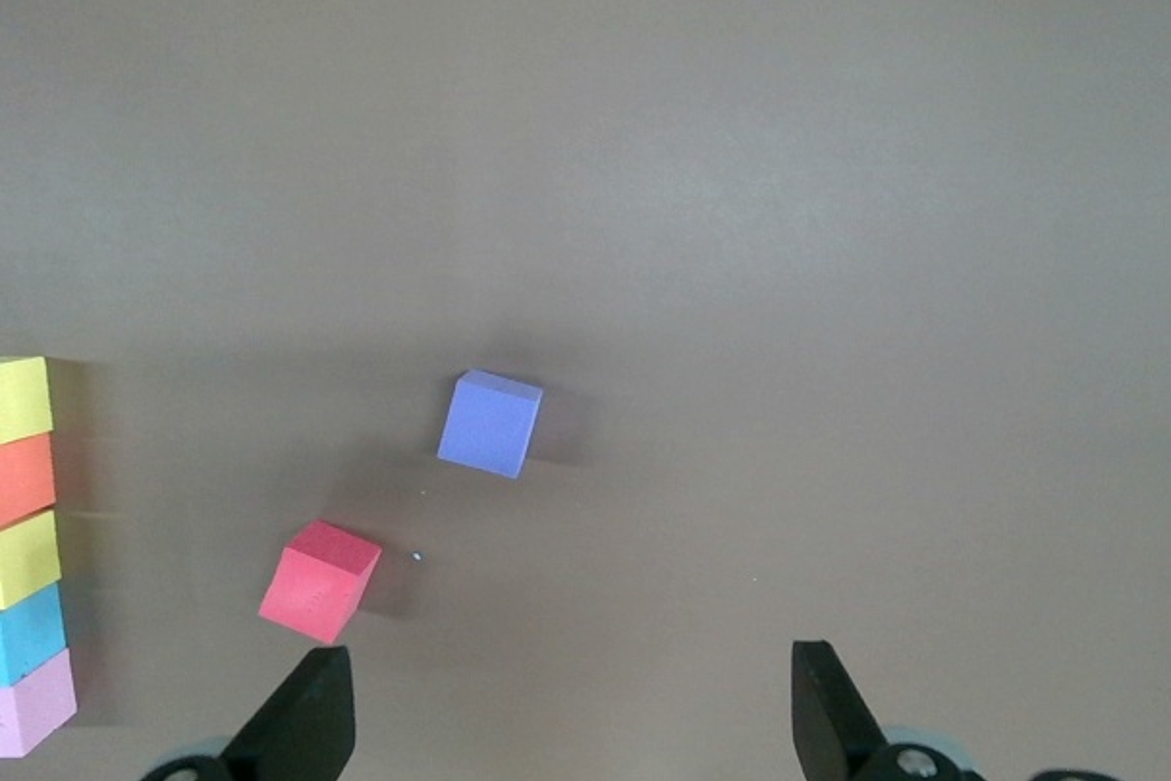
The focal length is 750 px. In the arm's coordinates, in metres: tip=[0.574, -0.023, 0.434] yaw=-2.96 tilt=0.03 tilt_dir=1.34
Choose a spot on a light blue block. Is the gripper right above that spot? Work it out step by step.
Light blue block: at (490, 419)
Spot straight below the gripper: (609, 380)
Offset right in the image ~ -0.086 m
Offset up in the image ~ -0.020 m
Image right, in the arm's axes = (cos(yaw), sin(yaw)) = (cos(-2.96), sin(-2.96)) = (-0.984, -0.181)
Image up, in the arm's axes = (-sin(yaw), cos(yaw)) = (0.181, -0.984)
Move = offset right * image right + offset up * image up = -0.086 * (-0.984, -0.181) + (-0.020) * (0.181, -0.984) = (0.081, 0.035) m
Target = tip + move = (0.574, -0.023) + (0.081, 0.035) = (0.655, 0.012) m
Distance to move = sqrt(0.081**2 + 0.035**2) = 0.088 m
Lined up (within 0.02 m)? 0.088 >= 0.02, so no
